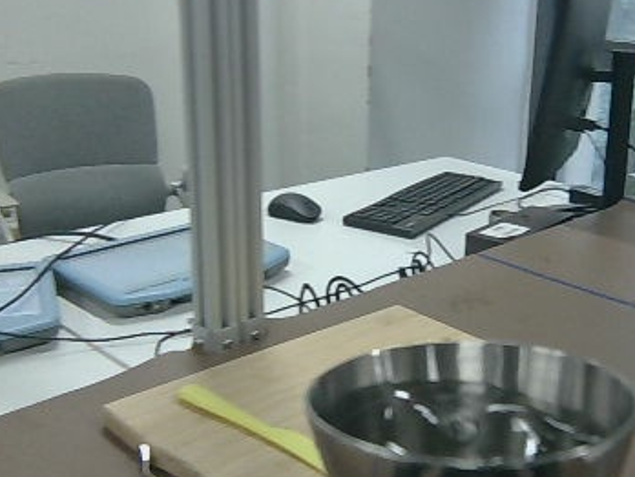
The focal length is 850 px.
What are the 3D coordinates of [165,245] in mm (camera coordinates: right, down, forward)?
(-230, 11, 1319)

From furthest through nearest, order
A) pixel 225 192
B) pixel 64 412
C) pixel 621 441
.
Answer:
pixel 225 192
pixel 64 412
pixel 621 441

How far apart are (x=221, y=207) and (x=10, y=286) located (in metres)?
0.519

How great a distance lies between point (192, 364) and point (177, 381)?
5.9 cm

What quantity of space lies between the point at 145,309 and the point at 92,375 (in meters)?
0.181

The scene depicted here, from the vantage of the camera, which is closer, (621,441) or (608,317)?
(621,441)

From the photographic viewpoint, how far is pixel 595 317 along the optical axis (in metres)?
0.892

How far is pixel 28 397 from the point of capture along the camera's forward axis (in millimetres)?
926

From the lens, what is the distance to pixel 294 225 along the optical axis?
152.4 cm

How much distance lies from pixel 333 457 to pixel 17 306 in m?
0.942

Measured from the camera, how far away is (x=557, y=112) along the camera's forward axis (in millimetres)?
1302

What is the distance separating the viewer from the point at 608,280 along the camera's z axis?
39.23 inches

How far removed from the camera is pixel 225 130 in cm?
73.7

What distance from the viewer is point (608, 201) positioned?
1497mm

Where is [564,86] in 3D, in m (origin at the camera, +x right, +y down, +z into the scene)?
(0.384, -0.236, 1.293)

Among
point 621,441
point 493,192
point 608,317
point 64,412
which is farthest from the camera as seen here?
point 493,192

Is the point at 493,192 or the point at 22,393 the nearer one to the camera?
the point at 22,393

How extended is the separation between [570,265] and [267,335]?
17.33 inches

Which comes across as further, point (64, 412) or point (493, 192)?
point (493, 192)

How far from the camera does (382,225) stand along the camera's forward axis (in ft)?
4.918

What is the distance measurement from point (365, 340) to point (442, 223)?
0.775m

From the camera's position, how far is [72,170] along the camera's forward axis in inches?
91.90

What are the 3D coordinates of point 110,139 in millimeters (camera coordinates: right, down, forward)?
(-557, -267, 2372)
